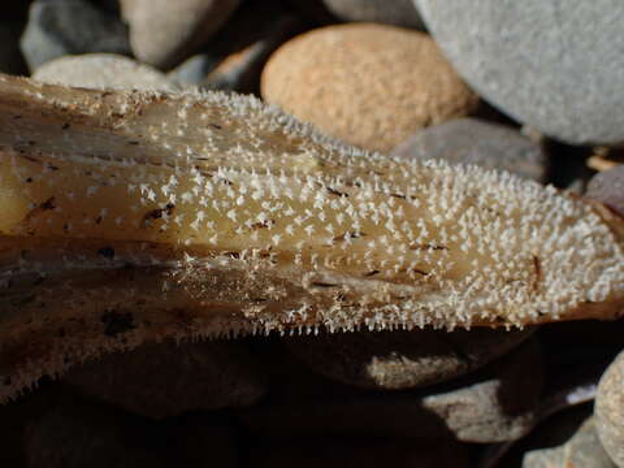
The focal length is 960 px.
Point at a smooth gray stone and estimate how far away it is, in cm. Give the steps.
Location: (479, 147)
Endpoints: (394, 148), (547, 159)
Size in pixels = sqrt((547 - 394)**2 + (159 - 148)**2) = 153 px
Physical size ~ 1.5 cm
Depth = focal length * physical size / size in pixels = 960 * 1.5 / 153 = 9.4 cm
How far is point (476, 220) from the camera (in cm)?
8.0
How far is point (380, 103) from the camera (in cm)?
9.7
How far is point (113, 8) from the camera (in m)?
0.107
